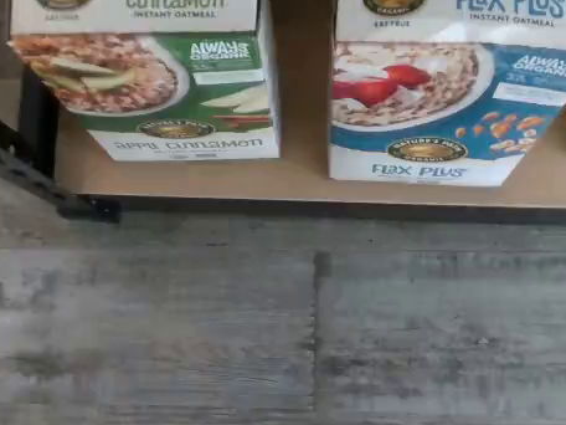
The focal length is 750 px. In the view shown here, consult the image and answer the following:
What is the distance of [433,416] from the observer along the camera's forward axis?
59.6 cm

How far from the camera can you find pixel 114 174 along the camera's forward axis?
0.568 m

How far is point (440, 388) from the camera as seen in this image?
599 millimetres

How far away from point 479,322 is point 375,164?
189 mm

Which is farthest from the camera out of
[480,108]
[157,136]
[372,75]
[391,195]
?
[391,195]

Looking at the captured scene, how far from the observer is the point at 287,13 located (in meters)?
0.582

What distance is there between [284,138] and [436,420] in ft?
0.836

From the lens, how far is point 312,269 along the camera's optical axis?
62.5cm

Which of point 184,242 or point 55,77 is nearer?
point 55,77

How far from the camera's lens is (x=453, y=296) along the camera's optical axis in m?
0.613

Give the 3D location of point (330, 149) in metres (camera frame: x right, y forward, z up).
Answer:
(0.031, 0.491, 0.041)

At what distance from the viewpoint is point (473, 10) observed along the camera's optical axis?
357 mm

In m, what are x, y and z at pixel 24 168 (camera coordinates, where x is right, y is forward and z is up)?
(-0.163, 0.474, 0.028)

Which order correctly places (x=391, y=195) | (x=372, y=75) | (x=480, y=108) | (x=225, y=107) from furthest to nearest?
(x=391, y=195)
(x=225, y=107)
(x=480, y=108)
(x=372, y=75)

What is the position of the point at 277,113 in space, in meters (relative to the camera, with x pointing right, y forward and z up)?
(-0.004, 0.516, 0.067)

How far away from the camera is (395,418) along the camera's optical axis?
1.960ft

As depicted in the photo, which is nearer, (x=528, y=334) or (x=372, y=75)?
(x=372, y=75)

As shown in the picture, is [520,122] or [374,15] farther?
[520,122]

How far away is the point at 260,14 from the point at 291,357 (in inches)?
12.75

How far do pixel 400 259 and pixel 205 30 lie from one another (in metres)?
0.313

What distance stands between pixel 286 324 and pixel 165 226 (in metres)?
0.133

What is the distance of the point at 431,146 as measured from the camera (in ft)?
1.527

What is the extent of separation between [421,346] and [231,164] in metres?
0.214
